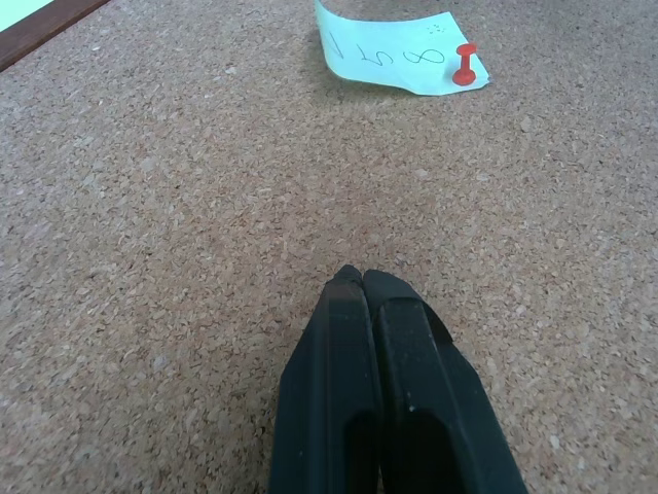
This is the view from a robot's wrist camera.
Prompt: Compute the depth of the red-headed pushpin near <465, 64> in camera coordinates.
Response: 149 millimeters

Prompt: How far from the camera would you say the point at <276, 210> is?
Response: 119 millimeters

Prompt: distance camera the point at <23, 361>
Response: 94 millimeters

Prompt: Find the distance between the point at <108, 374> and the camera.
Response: 93 millimeters

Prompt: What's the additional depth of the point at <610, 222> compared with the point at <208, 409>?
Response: 29 millimeters

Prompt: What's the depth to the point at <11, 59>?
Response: 156 millimeters

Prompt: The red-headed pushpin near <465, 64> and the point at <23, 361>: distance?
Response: 165 millimeters

